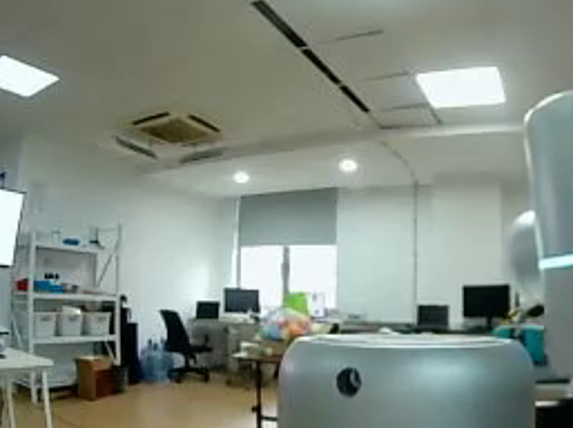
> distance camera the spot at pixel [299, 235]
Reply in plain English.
I'd say 5.91 m.
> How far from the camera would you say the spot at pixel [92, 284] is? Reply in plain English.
Close to 4.98 m.
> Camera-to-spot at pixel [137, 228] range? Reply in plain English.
It's roughly 5.54 m from the lens.
